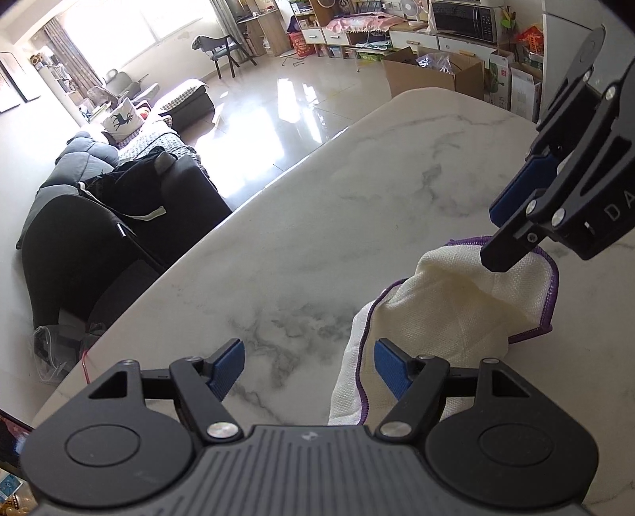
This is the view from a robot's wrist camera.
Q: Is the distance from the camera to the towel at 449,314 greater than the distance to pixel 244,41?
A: No
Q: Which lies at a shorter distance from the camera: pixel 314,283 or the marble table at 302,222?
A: pixel 314,283
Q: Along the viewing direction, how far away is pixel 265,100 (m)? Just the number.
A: 2.415
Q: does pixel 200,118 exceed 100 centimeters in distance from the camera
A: Yes
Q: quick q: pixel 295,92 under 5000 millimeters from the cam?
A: Yes
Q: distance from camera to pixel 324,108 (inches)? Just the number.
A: 77.4
